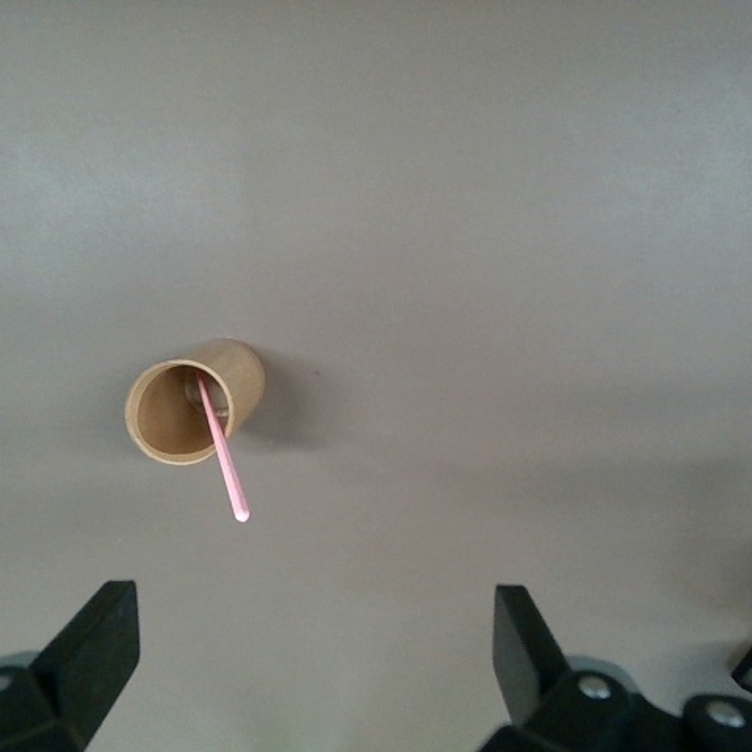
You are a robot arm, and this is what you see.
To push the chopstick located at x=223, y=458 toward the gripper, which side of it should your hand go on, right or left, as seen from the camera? left
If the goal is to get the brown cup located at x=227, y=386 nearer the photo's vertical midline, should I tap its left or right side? left
